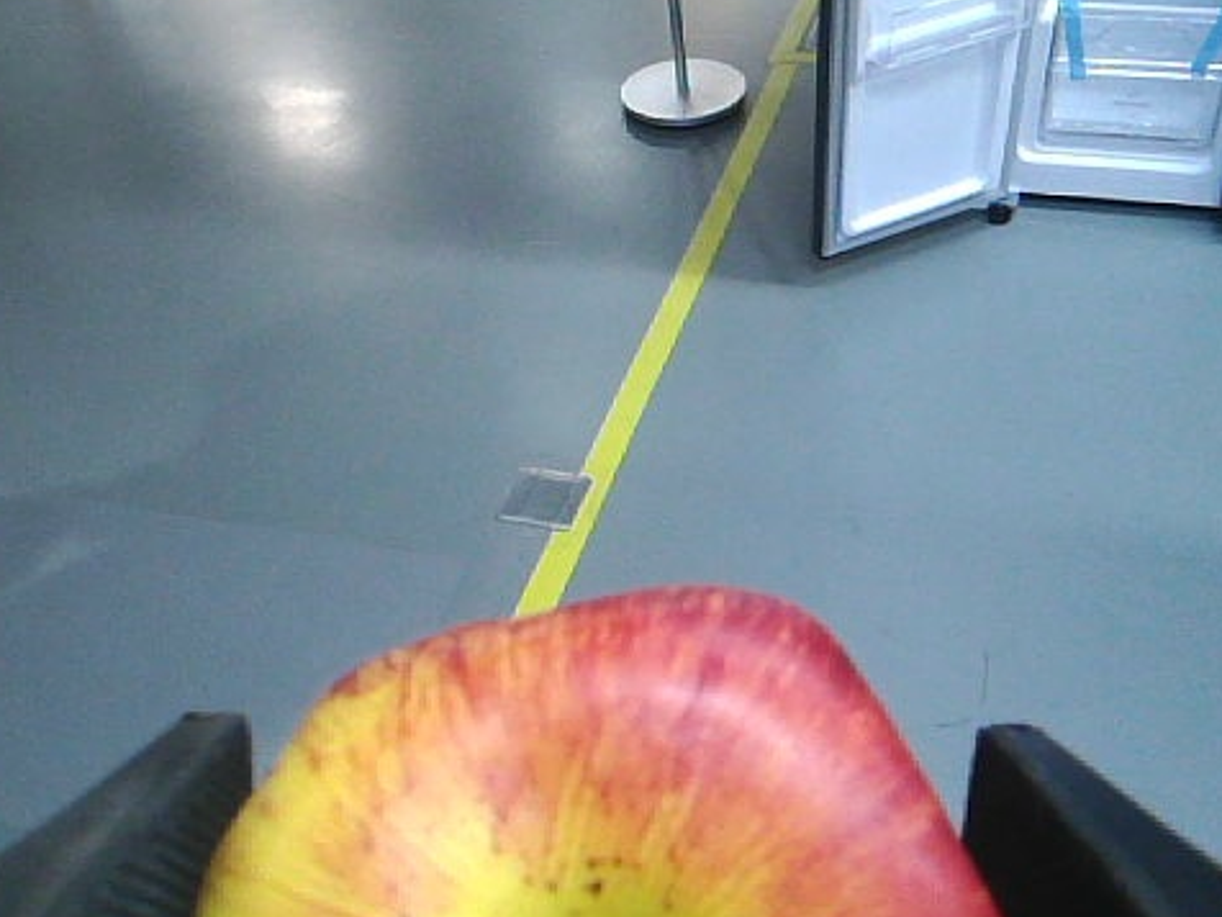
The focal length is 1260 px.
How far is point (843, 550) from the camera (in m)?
1.743
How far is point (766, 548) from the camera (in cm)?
176.1
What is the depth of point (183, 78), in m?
3.104
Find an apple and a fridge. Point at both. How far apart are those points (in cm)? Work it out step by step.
Apple: at (589, 874), depth ≈ 9.8 cm
Fridge: at (999, 57), depth ≈ 205.9 cm
Offset across the image ≈ 96.1 cm
Depth offset = 205.9 - 9.8 = 196.1 cm
Total distance = √(offset across the image² + depth offset²) = √(96.1² + 196.1²) = 218.4 cm
